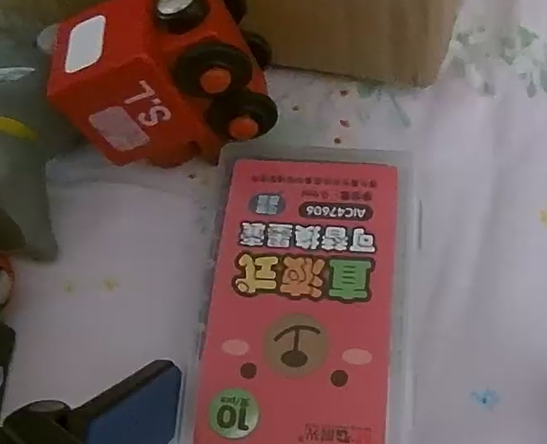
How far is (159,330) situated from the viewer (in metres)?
0.163

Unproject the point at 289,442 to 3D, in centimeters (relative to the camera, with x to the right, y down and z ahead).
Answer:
(0.2, 5.0, 13.8)

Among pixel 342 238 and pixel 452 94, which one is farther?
pixel 452 94

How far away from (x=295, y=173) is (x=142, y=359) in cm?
6.4

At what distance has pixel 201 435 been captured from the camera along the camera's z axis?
0.466 ft

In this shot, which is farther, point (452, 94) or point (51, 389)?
point (452, 94)

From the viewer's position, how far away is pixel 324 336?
0.146 meters

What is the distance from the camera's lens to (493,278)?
155mm

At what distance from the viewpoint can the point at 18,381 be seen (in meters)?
0.163

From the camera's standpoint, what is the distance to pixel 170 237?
174mm

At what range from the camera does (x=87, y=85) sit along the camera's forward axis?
14.6cm

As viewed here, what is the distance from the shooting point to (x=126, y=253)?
174mm

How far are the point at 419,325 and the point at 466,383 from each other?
0.062 ft

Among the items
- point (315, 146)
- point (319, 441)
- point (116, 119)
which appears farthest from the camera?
point (315, 146)

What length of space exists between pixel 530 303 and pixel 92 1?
0.507ft

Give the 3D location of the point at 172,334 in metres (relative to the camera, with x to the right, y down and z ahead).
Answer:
(-0.027, 0.029, 0.162)

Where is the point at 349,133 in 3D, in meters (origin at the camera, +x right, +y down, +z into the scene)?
(0.022, -0.026, 0.181)

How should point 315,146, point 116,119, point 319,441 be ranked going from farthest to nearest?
point 315,146
point 116,119
point 319,441

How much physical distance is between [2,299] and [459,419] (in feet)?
0.406

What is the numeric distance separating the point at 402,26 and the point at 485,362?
0.088m

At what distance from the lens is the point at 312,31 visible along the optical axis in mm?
167

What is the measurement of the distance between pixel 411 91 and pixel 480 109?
22 mm

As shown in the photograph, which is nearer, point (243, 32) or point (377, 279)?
point (377, 279)
